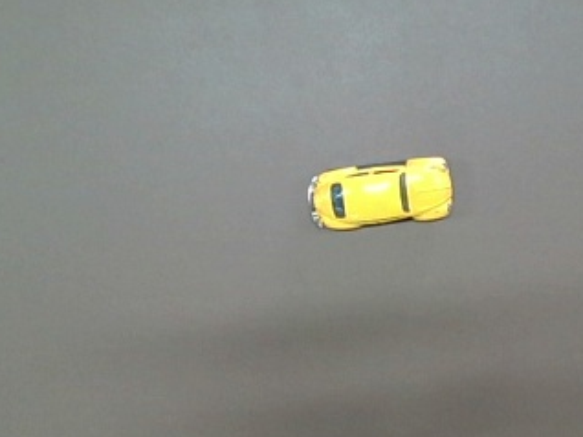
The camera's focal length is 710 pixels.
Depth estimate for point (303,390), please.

58.0 cm

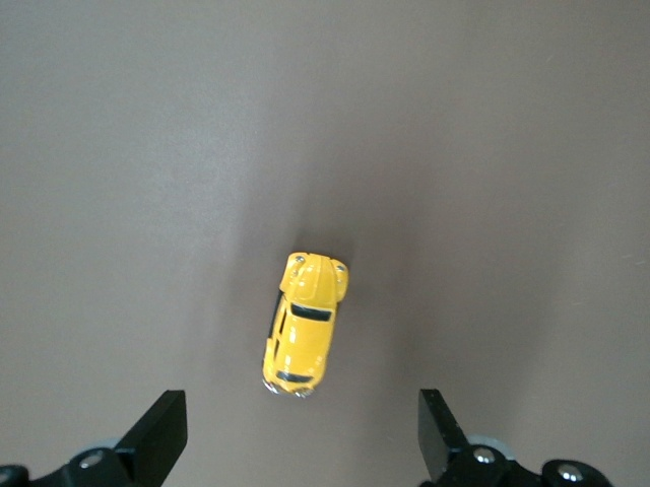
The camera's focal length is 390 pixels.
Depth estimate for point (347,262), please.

31.0 cm

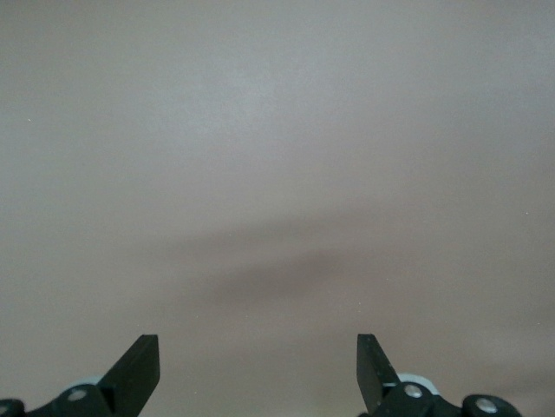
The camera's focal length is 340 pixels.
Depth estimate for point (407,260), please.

59.6 cm

